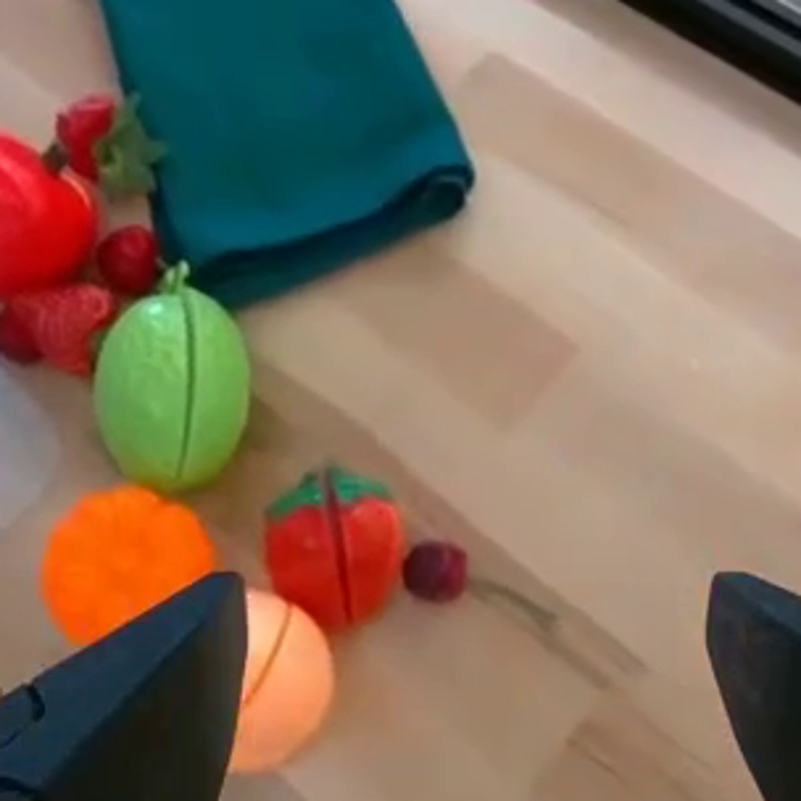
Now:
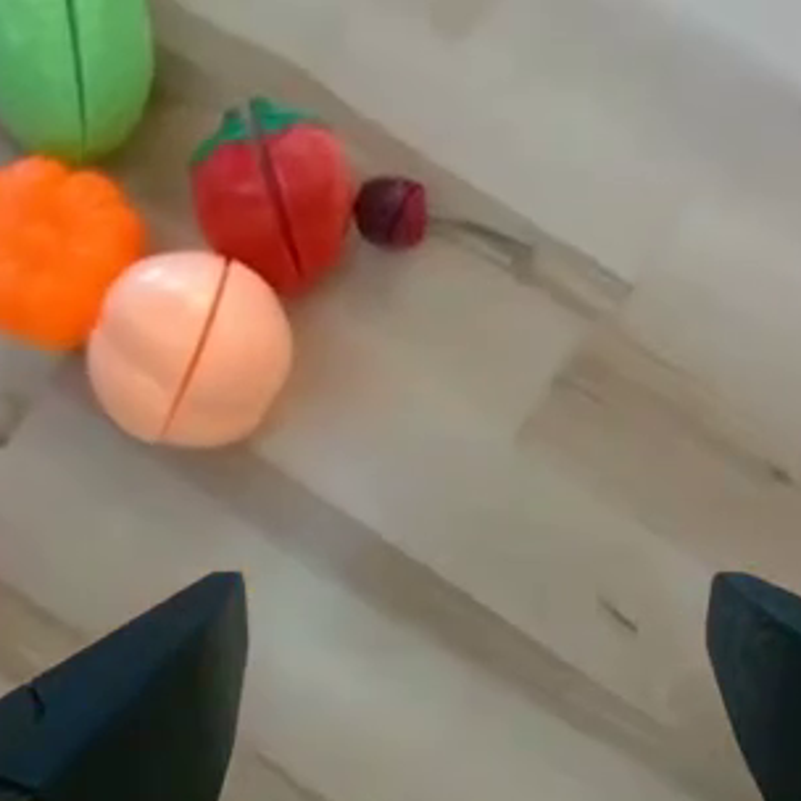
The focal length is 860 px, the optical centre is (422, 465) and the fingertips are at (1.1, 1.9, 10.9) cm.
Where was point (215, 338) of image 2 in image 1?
[271, 681]
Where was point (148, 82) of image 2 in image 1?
[241, 430]
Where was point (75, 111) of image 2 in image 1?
[177, 450]
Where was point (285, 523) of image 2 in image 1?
out of view
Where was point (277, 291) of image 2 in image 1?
[327, 633]
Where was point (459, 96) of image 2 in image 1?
[505, 477]
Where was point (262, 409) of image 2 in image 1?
[298, 741]
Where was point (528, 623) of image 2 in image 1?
out of view
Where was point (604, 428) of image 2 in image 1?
[610, 796]
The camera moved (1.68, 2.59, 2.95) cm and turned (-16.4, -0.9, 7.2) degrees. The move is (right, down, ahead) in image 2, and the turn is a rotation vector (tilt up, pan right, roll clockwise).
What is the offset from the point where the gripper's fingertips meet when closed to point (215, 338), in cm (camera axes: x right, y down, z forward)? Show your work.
Match in image 1: (271, 681)
Lens distortion: small
With the camera's turn undone = (271, 681) rotated by (16.4, 0.9, -7.2) degrees = (302, 447)
Parallax in y = 447 - 338 = 109 px
Pixels from centre = 447 - 465 = -18 px
Depth = (focal length × move down - pixels from centre × move ahead) / parallax = (860 × 2.59 - (-18) × 2.95) / 109 = (2227.4 - (-53.1)) / 109 = 2280.5 / 109 = 20.9 cm
Right of the camera = (x - centre x) × depth / focal length = (215 - 422) × 20.9 / 860 = -5.0 cm
Down from the camera = (y - centre y) × depth / focal length = (338 - 465) × 20.9 / 860 = -3.1 cm
From the fingertips = (right, down, depth) - fingertips = (-5.0, -3.1, 20.9) - (1.1, 1.9, 10.9) = (-6.1, -5.0, 10.0) cm
Is that point where the fingertips would close? no
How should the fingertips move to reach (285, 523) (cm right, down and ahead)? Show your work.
Match in image 1: out of view, so can't triangulate
Estimated depth ≈ 25.2 cm
Right of the camera = (x - centre x) × depth / focal length = (285 - 422) × 25.2 / 860 = -4.0 cm
Down from the camera = (y - centre y) × depth / focal length = (523 - 465) × 25.2 / 860 = 1.7 cm
From the fingertips = (right, down, depth) - fingertips = (-4.0, 1.7, 25.2) - (1.1, 1.9, 10.9) = (-5.1, -0.2, 14.3) cm
Is that point where the fingertips would close? no
